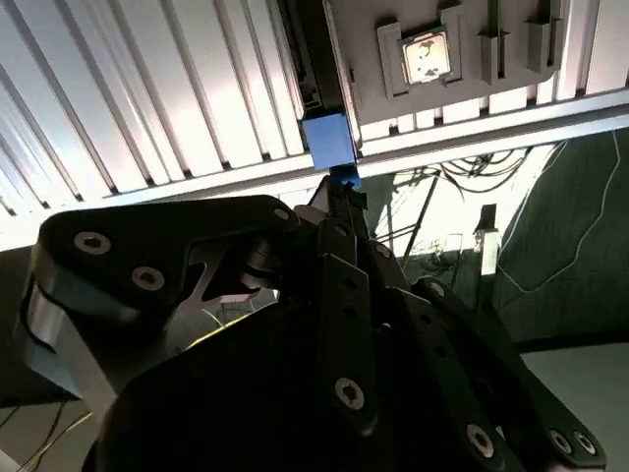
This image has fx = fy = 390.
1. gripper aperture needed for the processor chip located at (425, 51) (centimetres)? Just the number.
3.3
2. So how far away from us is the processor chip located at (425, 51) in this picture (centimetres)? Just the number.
29.5
